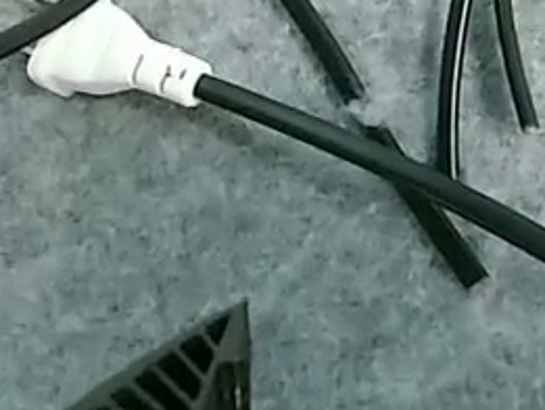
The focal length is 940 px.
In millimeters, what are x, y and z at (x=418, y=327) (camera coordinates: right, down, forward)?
(27, 23, 175)

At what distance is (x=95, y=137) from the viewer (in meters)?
0.204

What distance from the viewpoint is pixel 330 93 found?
192 millimetres

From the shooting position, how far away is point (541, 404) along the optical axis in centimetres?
16.6

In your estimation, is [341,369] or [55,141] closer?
[341,369]

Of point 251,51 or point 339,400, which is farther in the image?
point 251,51

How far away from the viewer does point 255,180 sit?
0.627ft

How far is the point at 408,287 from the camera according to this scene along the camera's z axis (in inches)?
6.98

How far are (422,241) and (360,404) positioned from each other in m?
0.033

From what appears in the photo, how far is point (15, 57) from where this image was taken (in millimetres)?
215

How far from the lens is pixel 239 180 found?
0.192 m

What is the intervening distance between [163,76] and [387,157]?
0.051 m

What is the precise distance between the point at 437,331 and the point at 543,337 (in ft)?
0.062

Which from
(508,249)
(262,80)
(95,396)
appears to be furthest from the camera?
(262,80)

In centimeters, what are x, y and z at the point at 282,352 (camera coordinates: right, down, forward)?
(0.2, 2.8, 18.1)

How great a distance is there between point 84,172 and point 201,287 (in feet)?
0.124

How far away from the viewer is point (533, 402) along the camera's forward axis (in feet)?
0.545

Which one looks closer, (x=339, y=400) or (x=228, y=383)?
(x=228, y=383)

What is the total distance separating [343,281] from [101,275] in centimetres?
5.1

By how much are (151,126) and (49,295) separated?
0.041 m

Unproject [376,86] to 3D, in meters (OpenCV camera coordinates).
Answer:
(0.021, -0.024, 0.190)

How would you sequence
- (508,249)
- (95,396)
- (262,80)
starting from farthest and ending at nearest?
1. (262,80)
2. (508,249)
3. (95,396)

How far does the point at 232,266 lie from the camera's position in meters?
0.188
